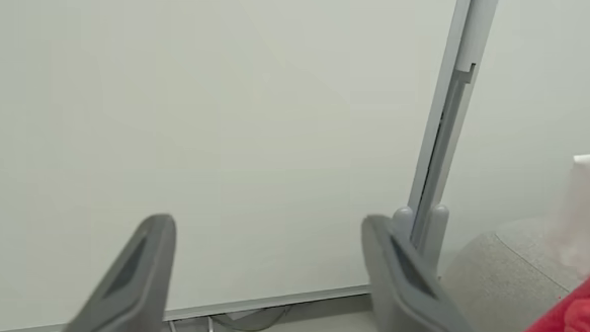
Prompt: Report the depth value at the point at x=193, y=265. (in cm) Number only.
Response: 77.6

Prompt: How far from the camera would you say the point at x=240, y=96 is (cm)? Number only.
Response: 69.9

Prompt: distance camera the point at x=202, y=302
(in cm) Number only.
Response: 80.8

